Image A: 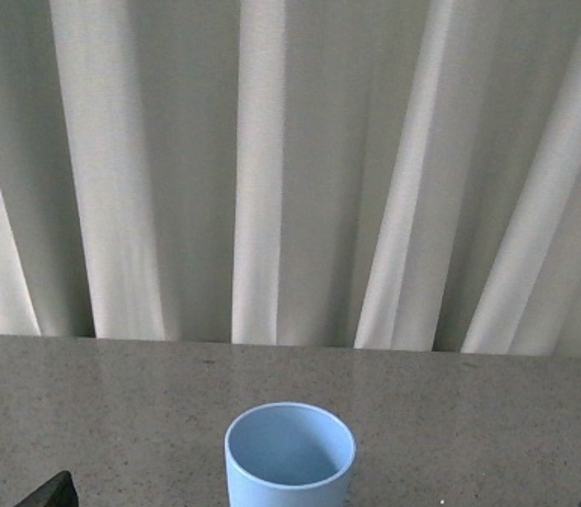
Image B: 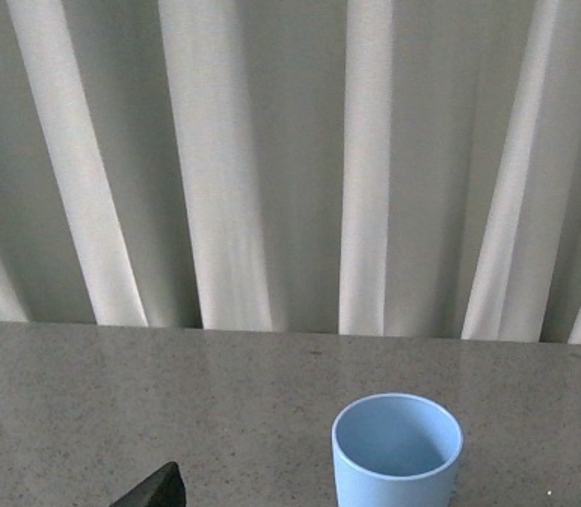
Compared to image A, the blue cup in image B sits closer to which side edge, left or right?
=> Right
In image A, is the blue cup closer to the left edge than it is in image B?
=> Yes
